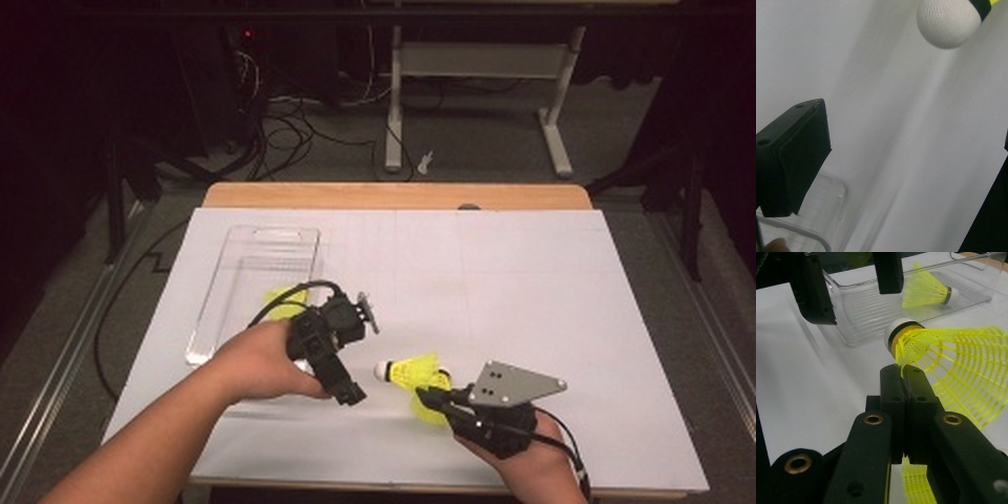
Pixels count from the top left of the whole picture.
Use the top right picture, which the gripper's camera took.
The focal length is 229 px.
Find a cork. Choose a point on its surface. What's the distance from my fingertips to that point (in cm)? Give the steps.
Where the fingertips would meet: at (918, 116), depth ≈ 10.8 cm
Cork: at (948, 20), depth ≈ 8.6 cm
Forward = object depth − fingertip depth = 8.6 − 10.8 = -2.2 cm
Right of the fingertips ≈ 1.1 cm
Down from the fingertips ≈ -3.6 cm
Total distance = √(forward² + right² + down²) = √((-2.2)² + 1.1² + (-3.6)²) = 4.4 cm
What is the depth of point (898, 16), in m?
0.173
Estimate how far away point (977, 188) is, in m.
0.204
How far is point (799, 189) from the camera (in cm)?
7.7
